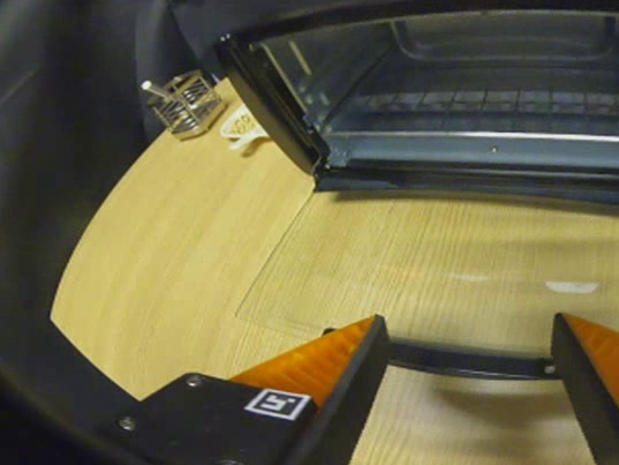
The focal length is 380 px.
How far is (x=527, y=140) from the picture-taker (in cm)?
23.1

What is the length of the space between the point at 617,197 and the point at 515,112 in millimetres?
122

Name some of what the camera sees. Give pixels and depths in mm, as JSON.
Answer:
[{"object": "toaster oven", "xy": [519, 94], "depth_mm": 271}, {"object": "wooden table", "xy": [161, 272], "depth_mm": 412}]

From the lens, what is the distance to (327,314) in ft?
0.910

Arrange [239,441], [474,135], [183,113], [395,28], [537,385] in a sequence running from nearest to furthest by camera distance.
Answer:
[239,441] < [537,385] < [474,135] < [395,28] < [183,113]

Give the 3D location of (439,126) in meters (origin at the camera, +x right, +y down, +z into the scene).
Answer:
(0.105, -0.102, 0.291)

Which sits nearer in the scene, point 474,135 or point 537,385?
point 537,385

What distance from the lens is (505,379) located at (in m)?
0.185

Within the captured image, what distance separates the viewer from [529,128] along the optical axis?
0.796ft

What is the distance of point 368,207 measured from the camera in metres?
0.328

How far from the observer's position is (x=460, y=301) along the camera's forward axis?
0.766 ft

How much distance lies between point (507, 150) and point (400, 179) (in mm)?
91

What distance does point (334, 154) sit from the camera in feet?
1.070

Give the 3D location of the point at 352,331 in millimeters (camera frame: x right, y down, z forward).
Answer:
(14, 44, 144)

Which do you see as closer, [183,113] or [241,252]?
[241,252]

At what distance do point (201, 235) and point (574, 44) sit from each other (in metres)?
0.467

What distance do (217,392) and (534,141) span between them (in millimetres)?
263

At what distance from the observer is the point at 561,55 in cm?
27.7
